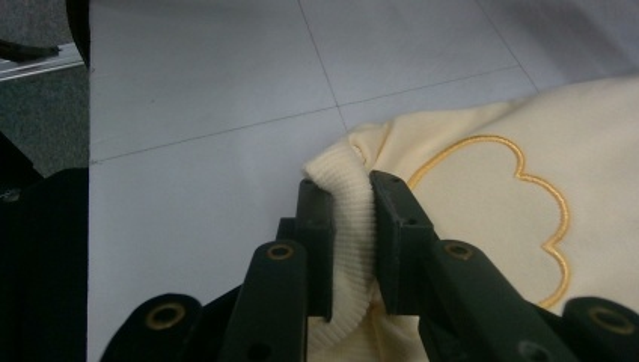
Check whether the spot at pixel (175, 46) lies at a greater depth than the spot at pixel (165, 261). Answer in JSON.
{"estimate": true}
What depth would a depth sensor at the camera report for the ribbed leg cuff near (347, 227) (inches)? Answer in JSON.
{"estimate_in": 3.6}
What's the depth of the spot at pixel (91, 317) in this frame (inches)? Answer in JSON.
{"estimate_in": 4.4}
the depth at the spot at pixel (55, 322) (inches)? Answer in JSON.
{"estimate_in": 6.8}
I want to know how far the spot at pixel (596, 281) is from the camera. I need it in inches. Answer in JSON.
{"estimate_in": 4.2}
